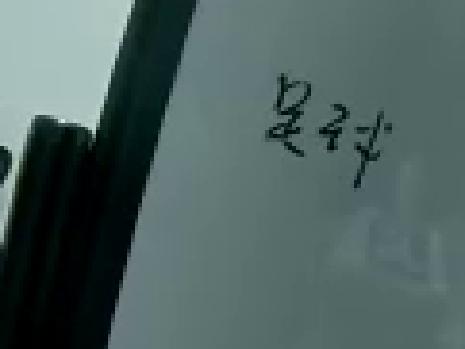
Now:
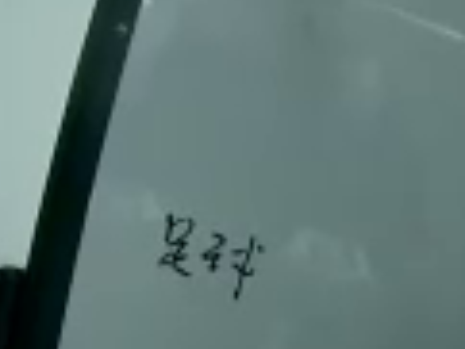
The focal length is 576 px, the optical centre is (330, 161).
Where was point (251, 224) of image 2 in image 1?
[378, 100]
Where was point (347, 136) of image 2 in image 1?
out of view
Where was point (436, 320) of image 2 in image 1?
out of view
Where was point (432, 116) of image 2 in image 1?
out of view
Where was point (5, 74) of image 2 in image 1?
out of view
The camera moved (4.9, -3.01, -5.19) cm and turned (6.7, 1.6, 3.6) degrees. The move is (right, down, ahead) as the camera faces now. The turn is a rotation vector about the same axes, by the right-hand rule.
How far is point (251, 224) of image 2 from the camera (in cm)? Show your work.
In image 1: (378, 100)
Lens distortion: small
Without the rotation = (378, 100) rotated by (-6.7, -1.6, -3.6) degrees = (360, 165)
Parallax in x = 360 - 251 = 109 px
Pixels from centre = 360 - 330 = 30 px
Depth = (focal length * move right - pixels from centre * move ahead) / parallax = (576 * 4.9 - 30 * (-5.19)) / 109 = (2822.4 - (-155.7)) / 109 = 2978.1 / 109 = 27.3 cm
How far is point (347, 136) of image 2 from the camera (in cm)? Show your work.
In image 1: out of view, so can't triangulate
Depth by eye ~ 29.5 cm
